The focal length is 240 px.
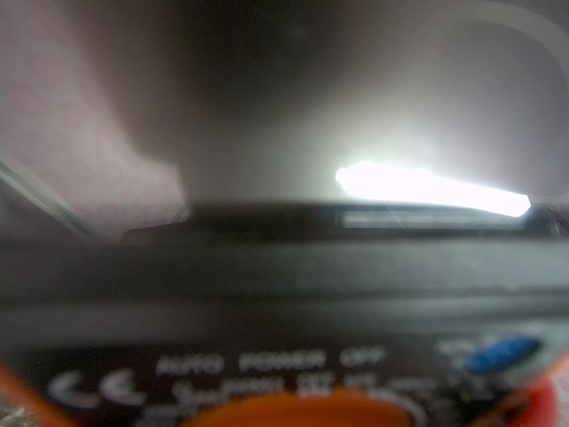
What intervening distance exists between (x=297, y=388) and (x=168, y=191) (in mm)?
101

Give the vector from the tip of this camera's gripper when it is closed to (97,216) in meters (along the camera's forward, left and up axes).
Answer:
(0.026, 0.095, 0.049)

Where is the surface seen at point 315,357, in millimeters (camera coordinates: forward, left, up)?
(82, -11, -47)

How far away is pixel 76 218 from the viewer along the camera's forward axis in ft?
0.390

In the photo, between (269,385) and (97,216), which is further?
(97,216)

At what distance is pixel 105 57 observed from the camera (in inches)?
3.71

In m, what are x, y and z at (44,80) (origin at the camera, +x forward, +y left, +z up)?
(0.096, 0.095, 0.049)

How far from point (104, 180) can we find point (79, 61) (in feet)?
0.159

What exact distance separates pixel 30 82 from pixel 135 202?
0.057 meters

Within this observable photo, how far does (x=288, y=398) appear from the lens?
0.082 metres

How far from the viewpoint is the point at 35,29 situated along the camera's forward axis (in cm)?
8.8

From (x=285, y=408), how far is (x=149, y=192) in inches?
4.24

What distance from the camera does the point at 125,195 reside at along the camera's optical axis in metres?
0.122

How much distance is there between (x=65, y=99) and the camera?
101 millimetres

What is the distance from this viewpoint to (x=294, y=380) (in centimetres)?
8.3

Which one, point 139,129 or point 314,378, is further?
point 139,129

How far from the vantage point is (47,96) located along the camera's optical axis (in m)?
0.100

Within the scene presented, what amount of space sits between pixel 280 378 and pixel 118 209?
107mm

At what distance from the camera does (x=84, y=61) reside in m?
0.093

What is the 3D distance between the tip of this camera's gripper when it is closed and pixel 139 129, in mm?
110

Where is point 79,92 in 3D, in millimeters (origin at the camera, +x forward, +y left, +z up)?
(99, 84, 47)

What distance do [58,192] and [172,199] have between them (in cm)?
5.5

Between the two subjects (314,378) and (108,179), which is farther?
(108,179)
